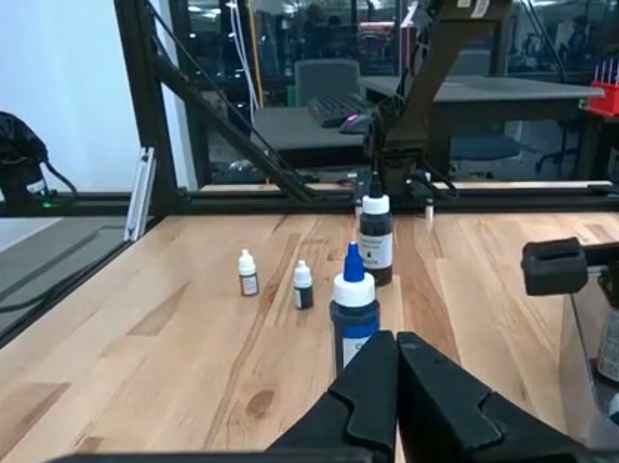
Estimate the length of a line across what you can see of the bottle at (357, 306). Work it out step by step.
True span: about 3.2 cm
Edges: (330, 309), (378, 305)
Span in the image = sqrt((378 - 330)^2 + (309 - 305)^2) = 48 px
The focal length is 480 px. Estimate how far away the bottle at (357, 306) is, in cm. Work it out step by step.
Distance = focal length * true span / span in the image = 480 * 3.2 / 48 = 32.0 cm
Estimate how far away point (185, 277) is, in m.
0.56
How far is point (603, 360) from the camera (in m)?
0.36
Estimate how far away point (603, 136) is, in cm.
254.9
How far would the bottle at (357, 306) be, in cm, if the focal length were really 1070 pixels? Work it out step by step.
Distance = focal length * true span / span in the image = 1070 * 3.2 / 48 = 71.3 cm
